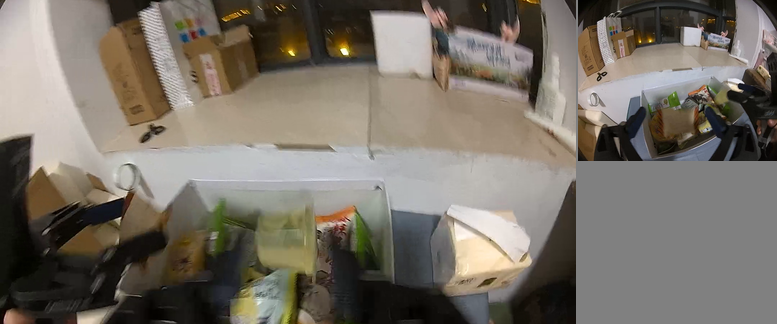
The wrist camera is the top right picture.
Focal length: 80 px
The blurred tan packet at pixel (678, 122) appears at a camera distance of 18.4 cm.
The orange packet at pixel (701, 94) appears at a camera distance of 27.8 cm.
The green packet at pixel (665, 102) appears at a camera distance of 21.7 cm.
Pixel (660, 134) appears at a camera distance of 17.3 cm.
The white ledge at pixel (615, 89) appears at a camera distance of 28.7 cm.
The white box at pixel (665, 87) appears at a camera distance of 25.4 cm.
